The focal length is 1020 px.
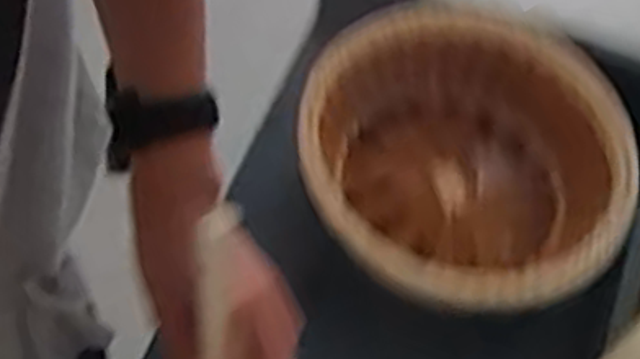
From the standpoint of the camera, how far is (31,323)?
53.5 centimetres

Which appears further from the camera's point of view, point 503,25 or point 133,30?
point 503,25

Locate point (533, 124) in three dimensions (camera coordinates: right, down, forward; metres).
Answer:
(0.171, -0.044, 0.841)

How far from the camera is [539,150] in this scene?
0.833m

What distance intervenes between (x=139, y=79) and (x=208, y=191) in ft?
0.266

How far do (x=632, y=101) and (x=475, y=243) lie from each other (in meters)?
0.161

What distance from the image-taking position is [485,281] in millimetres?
690

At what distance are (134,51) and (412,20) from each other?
1.004 ft

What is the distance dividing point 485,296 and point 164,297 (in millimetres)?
222

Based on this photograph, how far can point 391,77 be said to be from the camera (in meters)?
0.833

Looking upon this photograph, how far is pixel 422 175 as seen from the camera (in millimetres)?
802

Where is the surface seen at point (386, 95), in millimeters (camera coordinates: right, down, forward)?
(54, -69, 842)

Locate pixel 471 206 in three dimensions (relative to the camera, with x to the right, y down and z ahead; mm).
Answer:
(116, 21, 799)

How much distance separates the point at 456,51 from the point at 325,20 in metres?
0.116

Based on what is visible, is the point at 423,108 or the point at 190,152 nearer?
the point at 190,152

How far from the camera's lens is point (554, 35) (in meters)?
0.816

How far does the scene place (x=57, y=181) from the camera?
44.2 cm

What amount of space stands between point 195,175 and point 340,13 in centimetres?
31.7

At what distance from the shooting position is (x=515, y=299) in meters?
0.692

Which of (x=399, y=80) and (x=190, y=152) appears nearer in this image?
(x=190, y=152)

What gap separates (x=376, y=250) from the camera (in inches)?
27.37
